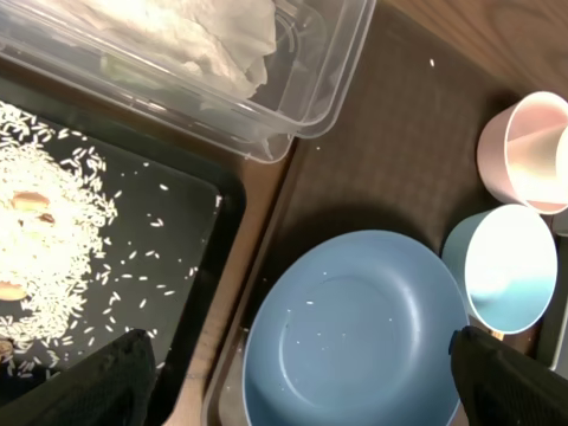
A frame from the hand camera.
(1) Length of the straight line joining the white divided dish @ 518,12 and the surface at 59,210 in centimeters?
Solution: I don't see any white divided dish in this image.
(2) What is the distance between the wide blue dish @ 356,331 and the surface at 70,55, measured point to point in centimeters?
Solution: 30.4 cm
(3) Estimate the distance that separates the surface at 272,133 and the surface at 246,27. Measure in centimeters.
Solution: 7.9 cm
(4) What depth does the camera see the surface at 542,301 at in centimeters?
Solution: 35.7 cm
